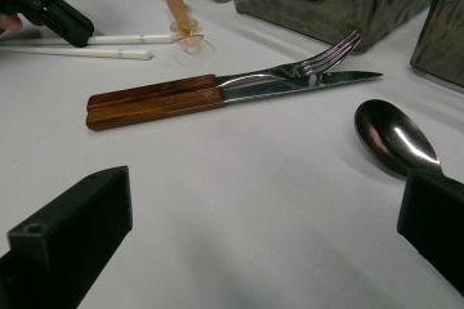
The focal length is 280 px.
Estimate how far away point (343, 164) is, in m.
0.149
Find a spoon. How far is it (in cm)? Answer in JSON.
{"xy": [393, 137], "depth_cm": 13.7}
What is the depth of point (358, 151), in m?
0.152
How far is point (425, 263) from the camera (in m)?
0.112
